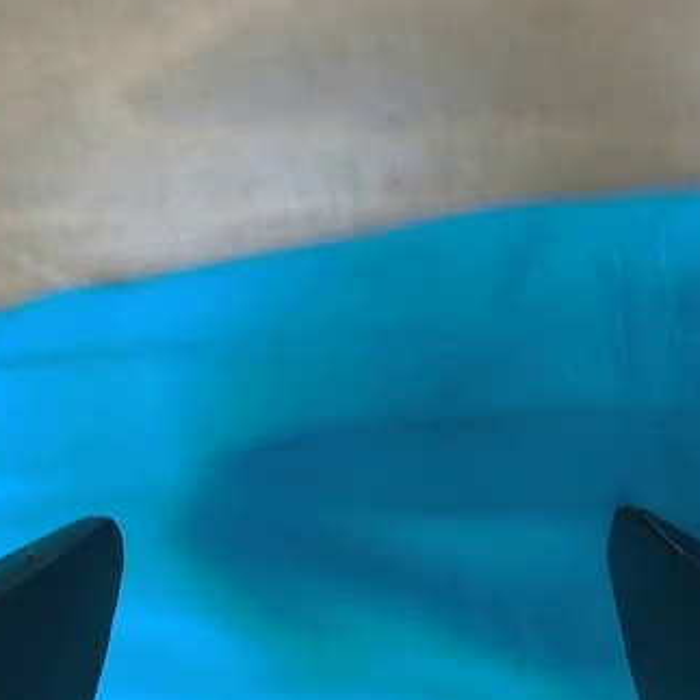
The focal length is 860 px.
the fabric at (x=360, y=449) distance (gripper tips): 1.6 centimetres
